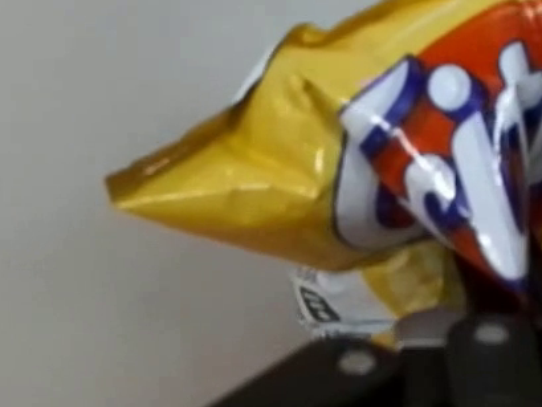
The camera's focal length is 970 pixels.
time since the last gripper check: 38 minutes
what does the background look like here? it's a plain, pale grey surface.
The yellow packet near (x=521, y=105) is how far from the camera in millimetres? Approx. 153 mm.
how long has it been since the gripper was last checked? it's been 38 minutes since the last gripper check.
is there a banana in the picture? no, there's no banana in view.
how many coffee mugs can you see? there are zero coffee mugs in view.
